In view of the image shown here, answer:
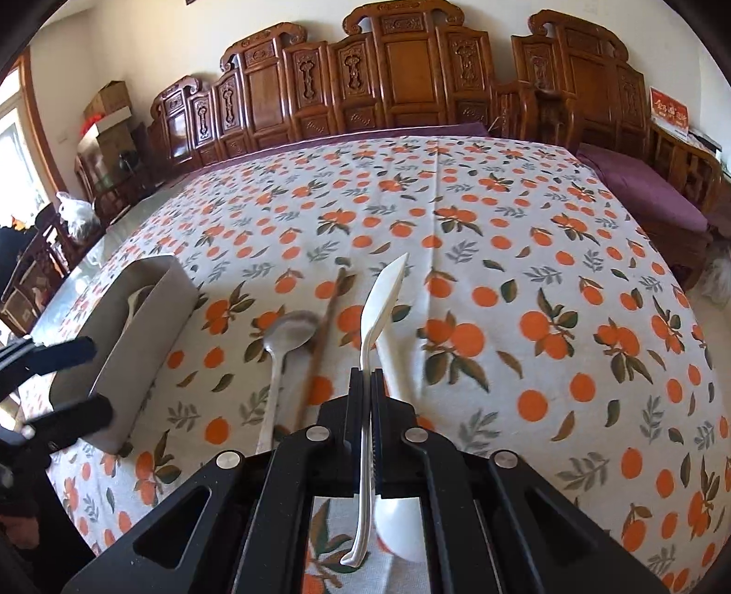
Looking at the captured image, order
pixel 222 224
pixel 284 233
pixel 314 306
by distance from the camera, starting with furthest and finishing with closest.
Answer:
pixel 222 224
pixel 284 233
pixel 314 306

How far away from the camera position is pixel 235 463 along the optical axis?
0.203 ft

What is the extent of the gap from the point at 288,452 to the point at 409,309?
158 millimetres

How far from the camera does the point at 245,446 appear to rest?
0.154 meters

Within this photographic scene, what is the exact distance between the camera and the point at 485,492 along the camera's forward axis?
0.060m

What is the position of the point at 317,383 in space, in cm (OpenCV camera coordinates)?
(-3.2, 5.7, 18.2)

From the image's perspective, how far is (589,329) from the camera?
0.167m

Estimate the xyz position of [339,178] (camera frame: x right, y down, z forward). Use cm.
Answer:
(-4.1, -18.6, 42.3)

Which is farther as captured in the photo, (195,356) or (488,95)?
(488,95)

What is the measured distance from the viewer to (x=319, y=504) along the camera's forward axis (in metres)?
0.125

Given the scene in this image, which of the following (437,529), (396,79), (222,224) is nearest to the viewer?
(437,529)

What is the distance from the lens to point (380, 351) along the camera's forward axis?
188 mm

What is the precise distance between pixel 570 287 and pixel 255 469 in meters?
0.252

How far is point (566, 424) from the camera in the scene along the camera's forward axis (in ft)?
0.418

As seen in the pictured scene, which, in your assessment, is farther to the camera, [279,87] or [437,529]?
[279,87]

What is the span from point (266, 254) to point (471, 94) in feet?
3.682

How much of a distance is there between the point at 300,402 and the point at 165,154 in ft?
6.819

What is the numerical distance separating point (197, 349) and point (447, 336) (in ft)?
0.688

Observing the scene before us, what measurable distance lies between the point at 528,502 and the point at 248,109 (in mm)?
1643

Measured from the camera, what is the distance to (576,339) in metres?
0.165

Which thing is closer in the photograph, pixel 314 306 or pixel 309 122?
pixel 314 306

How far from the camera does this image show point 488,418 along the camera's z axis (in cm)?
14.5

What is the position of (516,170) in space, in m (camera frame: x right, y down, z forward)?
(0.236, -0.200, 0.372)
